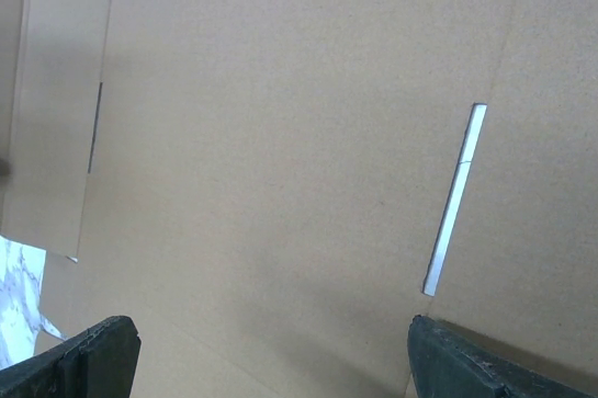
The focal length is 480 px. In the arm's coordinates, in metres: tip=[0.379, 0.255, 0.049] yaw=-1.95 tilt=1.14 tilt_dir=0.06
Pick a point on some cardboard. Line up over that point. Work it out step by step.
Cardboard: pixel (6, 57)
Where the gripper would land: (339, 323)
Error right in the picture ≈ -0.227 m
Error up in the picture ≈ 0.170 m
Picture right, in the arm's axes = (cos(yaw), sin(yaw)) = (cos(-1.95), sin(-1.95)) = (-0.370, -0.929)
Picture up, in the arm's axes = (-sin(yaw), cos(yaw)) = (0.929, -0.370)
Move = error right * picture right + error up * picture up = -0.227 * (-0.370, -0.929) + 0.170 * (0.929, -0.370) = (0.242, 0.148) m
Target = tip + move = (0.379, 0.255) + (0.242, 0.148) = (0.621, 0.403) m
Distance to move = sqrt(0.242^2 + 0.148^2) = 0.284 m
Lined up before the move (within 0.02 m)? 0.284 >= 0.02, so no
